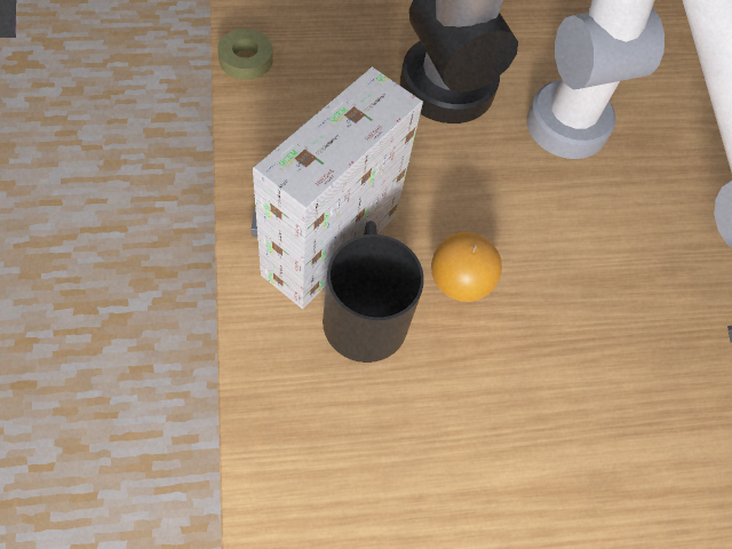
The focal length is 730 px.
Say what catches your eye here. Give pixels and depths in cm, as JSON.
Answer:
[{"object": "mug", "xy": [371, 291], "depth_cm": 78.1}, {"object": "box", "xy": [333, 182], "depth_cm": 61.0}]

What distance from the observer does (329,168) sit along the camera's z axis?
61.6 centimetres

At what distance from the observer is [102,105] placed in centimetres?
195.6

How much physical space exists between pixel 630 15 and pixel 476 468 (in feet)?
1.571

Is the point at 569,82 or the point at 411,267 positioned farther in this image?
the point at 569,82

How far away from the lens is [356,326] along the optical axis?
2.207 feet

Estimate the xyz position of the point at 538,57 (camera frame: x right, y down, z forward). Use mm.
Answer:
(230, -289, 972)

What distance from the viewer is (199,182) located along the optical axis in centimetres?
187.0

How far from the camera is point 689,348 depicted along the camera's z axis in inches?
31.04

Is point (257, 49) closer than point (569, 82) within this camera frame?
No

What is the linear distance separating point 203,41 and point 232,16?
4.017 ft

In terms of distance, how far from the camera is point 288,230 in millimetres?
649

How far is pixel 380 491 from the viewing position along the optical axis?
2.254ft

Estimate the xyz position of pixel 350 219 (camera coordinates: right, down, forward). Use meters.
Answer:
(-0.015, -0.054, 0.706)

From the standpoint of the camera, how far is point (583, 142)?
2.844ft

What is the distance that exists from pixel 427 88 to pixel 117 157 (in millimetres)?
1237

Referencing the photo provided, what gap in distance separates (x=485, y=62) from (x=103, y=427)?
3.805 feet
